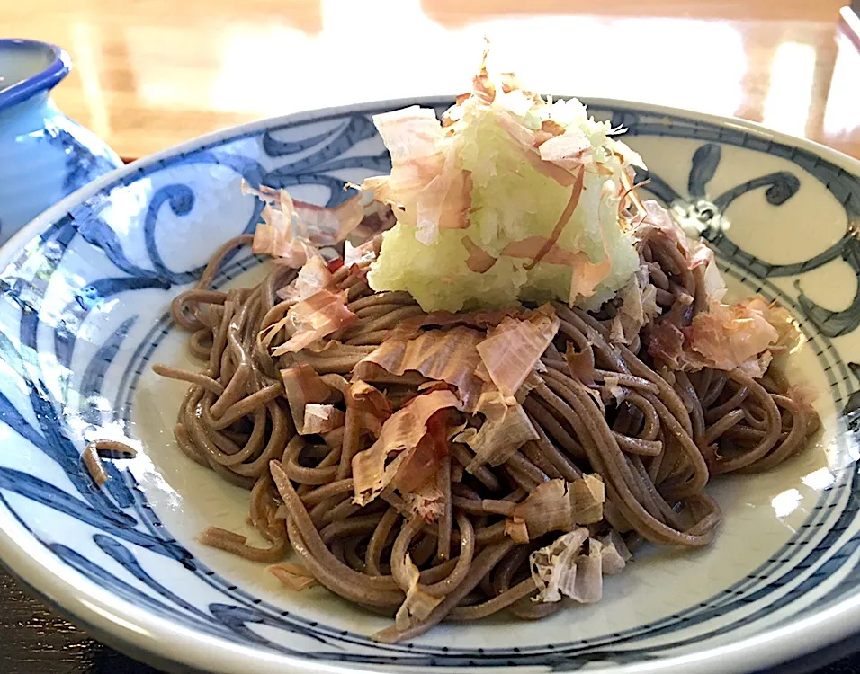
1. what depth is pixel 647,513 at
[centimetres] A rough figure will do. Don't use digits.
twenty-eight centimetres
2. So how far away from us is the pile of soba noodles in this picture, in centimetres? A rough figure will do. Don't use digits.
twenty-seven centimetres
3. What's the length of the vector from the pile of soba noodles near 479,374 to pixel 224,494, in centimetres? A rough figure will do. Don't use digits.
seven centimetres
4. From pixel 497,181, how far is pixel 380,509, in centimetres? A rough figure will do. Don't use digits.
eight centimetres
